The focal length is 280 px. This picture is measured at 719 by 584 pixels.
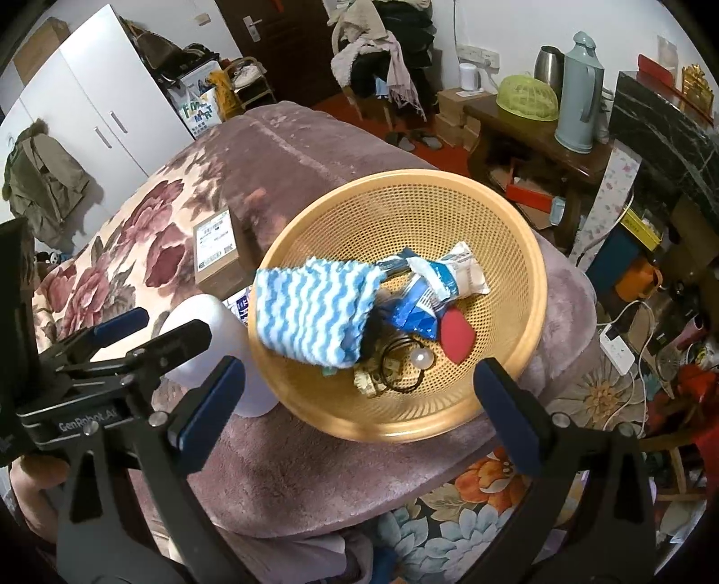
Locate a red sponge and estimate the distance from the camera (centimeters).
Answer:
(456,336), 25.2 centimeters

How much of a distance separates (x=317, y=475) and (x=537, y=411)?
26.7 cm

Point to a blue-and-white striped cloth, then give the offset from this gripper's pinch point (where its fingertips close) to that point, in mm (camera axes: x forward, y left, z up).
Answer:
(314,310), offset (90, 34, 17)

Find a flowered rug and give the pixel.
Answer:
(471, 516)

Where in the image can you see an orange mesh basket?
(507, 215)

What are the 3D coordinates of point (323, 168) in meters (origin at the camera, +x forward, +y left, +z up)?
(0.506, 0.062, 0.232)

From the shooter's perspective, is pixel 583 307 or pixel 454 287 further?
pixel 583 307

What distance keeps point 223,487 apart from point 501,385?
369mm

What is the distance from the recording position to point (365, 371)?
0.854 ft

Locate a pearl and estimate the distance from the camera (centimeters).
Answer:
(420, 359), 26.6 centimeters

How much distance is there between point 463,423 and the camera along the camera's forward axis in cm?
15.4

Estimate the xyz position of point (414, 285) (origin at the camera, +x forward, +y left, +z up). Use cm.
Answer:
(27.2, -6.0, 0.1)

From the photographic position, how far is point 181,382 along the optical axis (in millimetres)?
220

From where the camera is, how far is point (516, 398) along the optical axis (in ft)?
0.253

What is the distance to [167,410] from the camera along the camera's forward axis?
35.7cm

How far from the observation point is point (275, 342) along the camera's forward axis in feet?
0.753

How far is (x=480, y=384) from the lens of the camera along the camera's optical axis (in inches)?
4.00

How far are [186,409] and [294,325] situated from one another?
160 mm

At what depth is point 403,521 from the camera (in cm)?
57.2

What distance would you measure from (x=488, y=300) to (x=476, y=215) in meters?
0.091

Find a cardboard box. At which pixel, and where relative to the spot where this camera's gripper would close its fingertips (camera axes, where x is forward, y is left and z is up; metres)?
[216, 251], offset (0.272, 0.223, 0.092)

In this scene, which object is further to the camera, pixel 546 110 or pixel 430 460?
pixel 546 110
